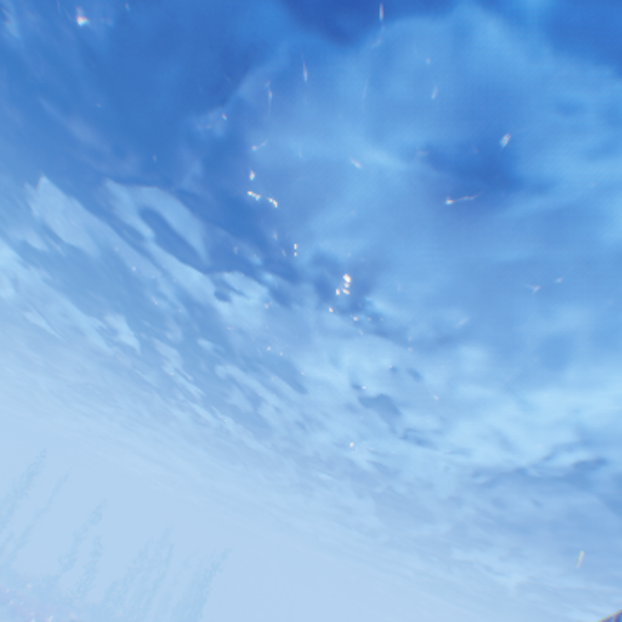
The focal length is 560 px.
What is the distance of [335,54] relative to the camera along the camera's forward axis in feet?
28.5

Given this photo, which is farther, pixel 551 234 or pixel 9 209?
pixel 9 209

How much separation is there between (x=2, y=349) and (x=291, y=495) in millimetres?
21048

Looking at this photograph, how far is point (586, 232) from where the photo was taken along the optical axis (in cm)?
933

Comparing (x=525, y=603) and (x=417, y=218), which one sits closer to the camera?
(x=417, y=218)

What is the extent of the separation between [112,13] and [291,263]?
5.99 meters

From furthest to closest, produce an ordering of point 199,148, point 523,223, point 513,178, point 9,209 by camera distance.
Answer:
point 9,209 → point 199,148 → point 523,223 → point 513,178

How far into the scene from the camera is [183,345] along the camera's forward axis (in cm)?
2094

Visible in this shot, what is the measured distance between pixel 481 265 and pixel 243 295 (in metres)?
7.07

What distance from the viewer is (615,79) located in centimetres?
739

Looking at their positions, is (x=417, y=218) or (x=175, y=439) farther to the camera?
(x=175, y=439)

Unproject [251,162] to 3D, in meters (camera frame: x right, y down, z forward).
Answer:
(-1.18, -2.77, 11.24)

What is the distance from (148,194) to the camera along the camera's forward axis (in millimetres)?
13588

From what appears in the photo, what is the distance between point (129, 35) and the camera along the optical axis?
9964mm

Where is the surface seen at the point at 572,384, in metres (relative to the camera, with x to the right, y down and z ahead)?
(5.86, 1.74, 12.73)

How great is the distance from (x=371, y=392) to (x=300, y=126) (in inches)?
379

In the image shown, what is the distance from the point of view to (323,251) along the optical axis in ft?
41.3

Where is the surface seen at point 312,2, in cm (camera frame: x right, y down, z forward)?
(-1, -407, 820)

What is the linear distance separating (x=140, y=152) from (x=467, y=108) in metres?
7.11

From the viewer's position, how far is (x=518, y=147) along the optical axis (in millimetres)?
8637

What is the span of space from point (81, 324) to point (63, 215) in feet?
29.5

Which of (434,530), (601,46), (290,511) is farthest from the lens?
(290,511)

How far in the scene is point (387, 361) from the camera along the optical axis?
50.5 feet
